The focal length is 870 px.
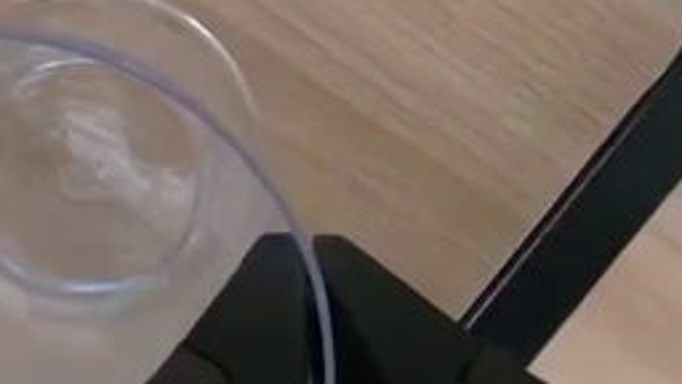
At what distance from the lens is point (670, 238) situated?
32.3 centimetres

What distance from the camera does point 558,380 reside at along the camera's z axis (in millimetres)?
327

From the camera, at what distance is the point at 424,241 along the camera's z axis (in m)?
0.17

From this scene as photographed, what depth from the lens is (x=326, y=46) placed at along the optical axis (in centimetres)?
17.2

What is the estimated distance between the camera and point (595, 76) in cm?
17.4

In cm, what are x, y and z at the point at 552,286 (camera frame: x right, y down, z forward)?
(3.3, 1.5, 14.4)

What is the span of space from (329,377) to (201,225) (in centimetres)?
8.4

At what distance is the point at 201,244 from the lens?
0.17 meters

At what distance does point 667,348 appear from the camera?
12.81 inches

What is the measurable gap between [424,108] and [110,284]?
0.07 m

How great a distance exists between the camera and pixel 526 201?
0.572 feet

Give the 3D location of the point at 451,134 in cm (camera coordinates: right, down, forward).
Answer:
(2.1, -1.2, 17.3)

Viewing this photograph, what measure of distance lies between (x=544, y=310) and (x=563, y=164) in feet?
0.13

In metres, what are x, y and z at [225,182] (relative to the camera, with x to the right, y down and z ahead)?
(-0.023, -0.002, 0.169)

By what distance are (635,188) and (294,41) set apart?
0.07 meters

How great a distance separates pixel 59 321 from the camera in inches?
6.58

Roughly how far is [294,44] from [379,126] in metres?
0.02
